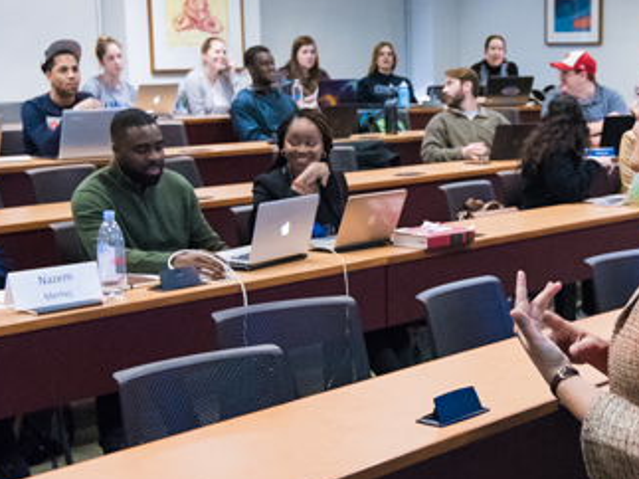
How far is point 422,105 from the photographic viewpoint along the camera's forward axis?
9.59m

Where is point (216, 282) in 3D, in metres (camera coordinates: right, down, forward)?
(-0.32, 0.13, 3.07)

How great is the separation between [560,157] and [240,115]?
2.71 m

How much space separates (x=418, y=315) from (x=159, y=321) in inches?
41.3

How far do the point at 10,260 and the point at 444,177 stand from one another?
2714 mm

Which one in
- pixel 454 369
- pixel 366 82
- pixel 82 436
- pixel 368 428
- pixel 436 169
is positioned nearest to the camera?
pixel 368 428

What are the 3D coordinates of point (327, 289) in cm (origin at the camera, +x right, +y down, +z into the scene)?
(2, 16, 323)

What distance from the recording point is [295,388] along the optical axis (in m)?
2.44

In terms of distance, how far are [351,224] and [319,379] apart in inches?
40.6

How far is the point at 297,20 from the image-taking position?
37.6 feet

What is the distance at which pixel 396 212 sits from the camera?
3.55 metres

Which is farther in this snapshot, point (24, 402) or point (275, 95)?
point (275, 95)

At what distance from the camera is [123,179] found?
3.57 meters

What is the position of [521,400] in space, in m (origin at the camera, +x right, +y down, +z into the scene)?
(0.41, 0.33, 2.09)

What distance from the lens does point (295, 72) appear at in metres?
8.51

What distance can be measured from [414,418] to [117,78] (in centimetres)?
541

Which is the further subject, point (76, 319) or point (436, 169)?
point (436, 169)

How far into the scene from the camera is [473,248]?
12.1 ft

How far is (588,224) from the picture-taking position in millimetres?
4210

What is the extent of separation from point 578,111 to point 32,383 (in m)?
2.93

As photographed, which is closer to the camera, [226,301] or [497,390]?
[497,390]

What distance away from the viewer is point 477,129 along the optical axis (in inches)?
253

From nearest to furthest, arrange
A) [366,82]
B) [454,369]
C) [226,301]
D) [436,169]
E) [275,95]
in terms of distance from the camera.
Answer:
[454,369] < [226,301] < [436,169] < [275,95] < [366,82]
